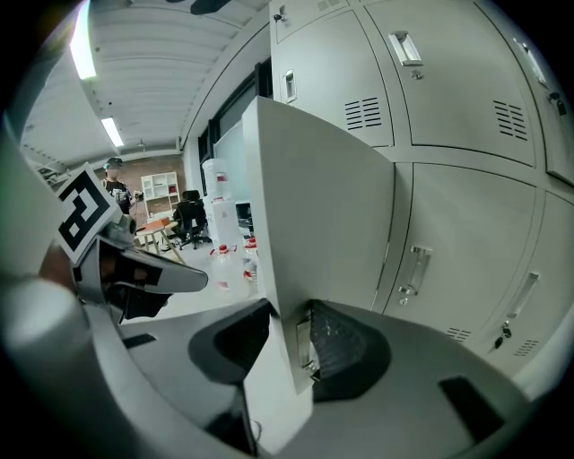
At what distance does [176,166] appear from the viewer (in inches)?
118.72

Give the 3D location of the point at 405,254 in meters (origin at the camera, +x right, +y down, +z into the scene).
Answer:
(0.221, 0.042, 0.210)

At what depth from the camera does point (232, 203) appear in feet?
4.63

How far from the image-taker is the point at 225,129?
194.5 cm

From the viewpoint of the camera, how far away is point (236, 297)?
1110 mm

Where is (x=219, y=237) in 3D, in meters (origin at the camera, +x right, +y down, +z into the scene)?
(-0.761, 0.056, 1.367)

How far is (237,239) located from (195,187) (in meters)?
2.48

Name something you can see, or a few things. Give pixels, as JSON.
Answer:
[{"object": "open grey locker door", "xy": [314, 234]}]

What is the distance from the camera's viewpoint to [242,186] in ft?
6.17

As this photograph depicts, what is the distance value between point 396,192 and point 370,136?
0.11 meters

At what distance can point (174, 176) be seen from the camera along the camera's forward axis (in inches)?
116.66

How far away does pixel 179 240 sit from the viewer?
2.65 m

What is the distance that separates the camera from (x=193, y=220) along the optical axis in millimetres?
2453

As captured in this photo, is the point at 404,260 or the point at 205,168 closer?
the point at 404,260

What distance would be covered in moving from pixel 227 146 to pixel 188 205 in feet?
4.03

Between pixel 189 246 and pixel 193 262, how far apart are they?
817 millimetres

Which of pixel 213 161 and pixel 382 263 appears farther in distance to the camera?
pixel 213 161

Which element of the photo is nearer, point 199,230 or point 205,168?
point 205,168
